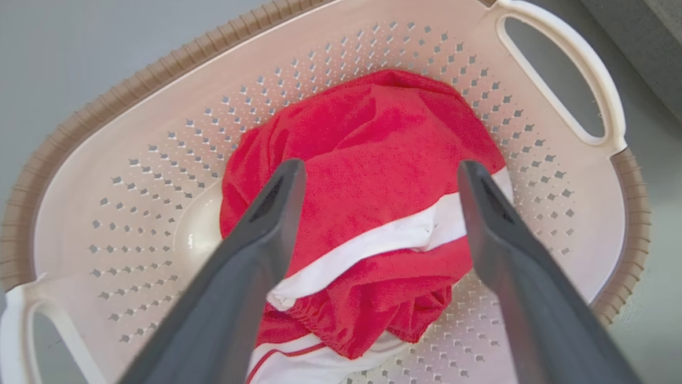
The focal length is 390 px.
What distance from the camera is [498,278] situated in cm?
7.8

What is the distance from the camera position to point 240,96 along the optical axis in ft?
0.788

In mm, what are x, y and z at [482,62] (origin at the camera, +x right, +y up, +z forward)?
(97, 88, 247)

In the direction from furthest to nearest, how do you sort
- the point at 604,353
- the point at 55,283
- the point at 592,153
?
the point at 592,153 > the point at 55,283 > the point at 604,353

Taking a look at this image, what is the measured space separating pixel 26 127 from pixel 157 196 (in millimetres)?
176

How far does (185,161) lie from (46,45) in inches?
8.63

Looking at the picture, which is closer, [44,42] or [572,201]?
[572,201]

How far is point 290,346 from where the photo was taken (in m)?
0.296

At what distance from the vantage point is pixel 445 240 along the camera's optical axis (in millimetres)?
261

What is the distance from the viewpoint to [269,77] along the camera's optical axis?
0.242 meters

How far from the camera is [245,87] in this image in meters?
0.236

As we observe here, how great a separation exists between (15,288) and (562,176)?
292 millimetres

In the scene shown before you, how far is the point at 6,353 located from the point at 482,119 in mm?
285

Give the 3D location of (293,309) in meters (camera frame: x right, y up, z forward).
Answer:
(-0.031, -0.078, 0.268)

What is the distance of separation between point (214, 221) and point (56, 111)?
0.568 feet

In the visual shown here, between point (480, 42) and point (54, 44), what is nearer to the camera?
point (480, 42)

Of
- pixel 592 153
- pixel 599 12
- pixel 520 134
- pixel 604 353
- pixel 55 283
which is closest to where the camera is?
pixel 604 353

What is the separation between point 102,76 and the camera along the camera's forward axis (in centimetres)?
34.5

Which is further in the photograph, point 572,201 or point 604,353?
point 572,201

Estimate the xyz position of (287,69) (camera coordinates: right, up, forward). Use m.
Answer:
(-0.034, 0.080, 0.246)

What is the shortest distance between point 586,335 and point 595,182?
20.2 cm

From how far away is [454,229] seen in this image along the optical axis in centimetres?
25.7

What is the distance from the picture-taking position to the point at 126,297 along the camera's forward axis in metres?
0.226
